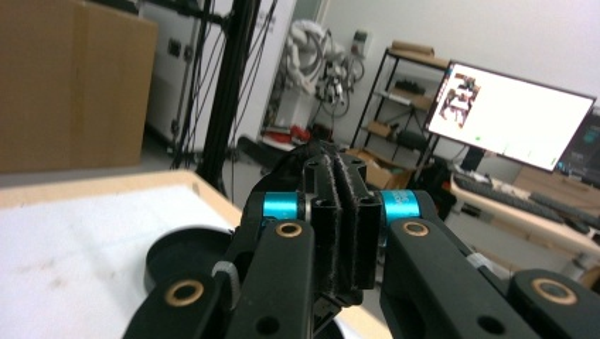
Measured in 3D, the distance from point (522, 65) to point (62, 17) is 3.1 m.
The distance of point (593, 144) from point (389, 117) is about 2.0 m.
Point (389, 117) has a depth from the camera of 3.3 m.
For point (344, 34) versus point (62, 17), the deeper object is point (344, 34).
